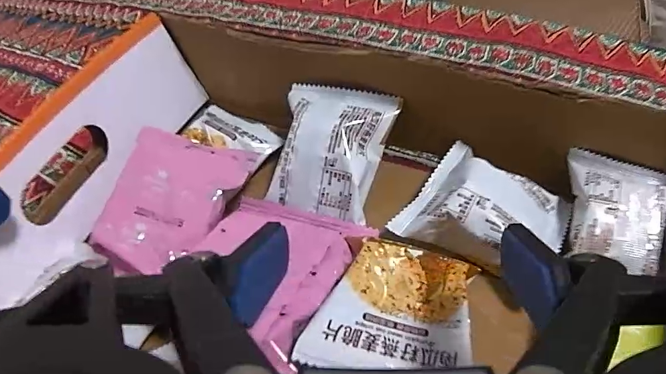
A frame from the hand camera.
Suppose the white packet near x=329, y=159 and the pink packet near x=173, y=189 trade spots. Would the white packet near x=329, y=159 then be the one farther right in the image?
No.

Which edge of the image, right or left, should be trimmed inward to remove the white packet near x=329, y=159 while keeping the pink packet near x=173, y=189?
Right.

